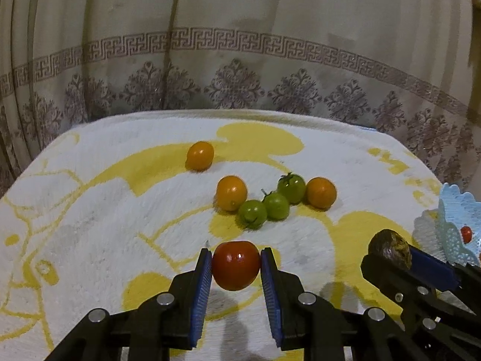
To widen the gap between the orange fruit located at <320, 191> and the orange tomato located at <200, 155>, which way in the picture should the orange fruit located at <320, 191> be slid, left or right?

right

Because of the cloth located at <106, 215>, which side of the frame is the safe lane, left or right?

right

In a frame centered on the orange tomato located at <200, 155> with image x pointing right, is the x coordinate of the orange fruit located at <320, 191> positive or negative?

positive

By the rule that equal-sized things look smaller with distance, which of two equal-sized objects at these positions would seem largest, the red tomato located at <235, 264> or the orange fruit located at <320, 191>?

the red tomato

